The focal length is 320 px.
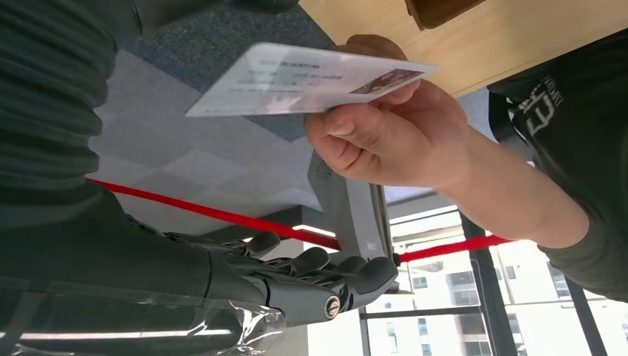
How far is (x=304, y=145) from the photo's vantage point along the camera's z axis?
2312mm

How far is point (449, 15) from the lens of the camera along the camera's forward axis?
23.9cm

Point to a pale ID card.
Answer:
(310, 77)

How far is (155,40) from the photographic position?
1409 mm

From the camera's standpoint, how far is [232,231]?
4.04 metres
